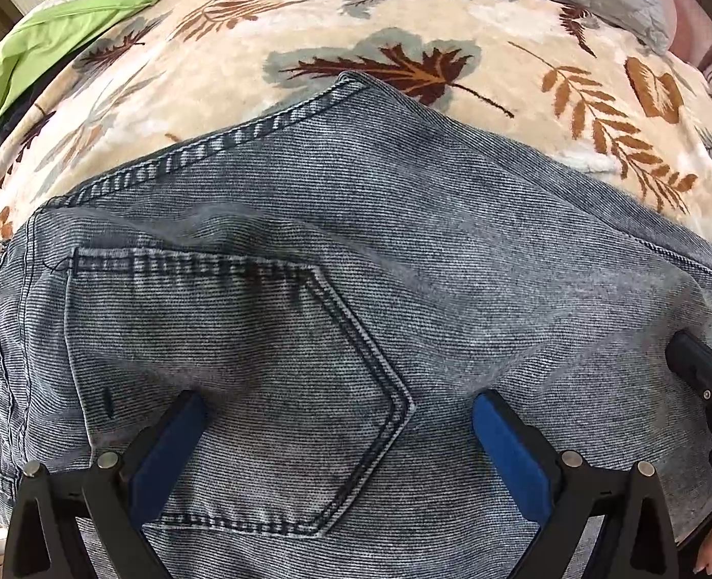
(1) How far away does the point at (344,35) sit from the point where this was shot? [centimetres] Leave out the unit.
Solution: 17.7
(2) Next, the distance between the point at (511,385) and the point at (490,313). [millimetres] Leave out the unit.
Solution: 27
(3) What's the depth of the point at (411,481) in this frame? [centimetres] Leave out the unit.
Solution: 9.4
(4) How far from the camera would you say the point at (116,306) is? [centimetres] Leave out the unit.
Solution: 8.3
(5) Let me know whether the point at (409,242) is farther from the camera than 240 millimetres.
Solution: No
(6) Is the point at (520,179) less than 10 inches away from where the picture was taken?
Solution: Yes
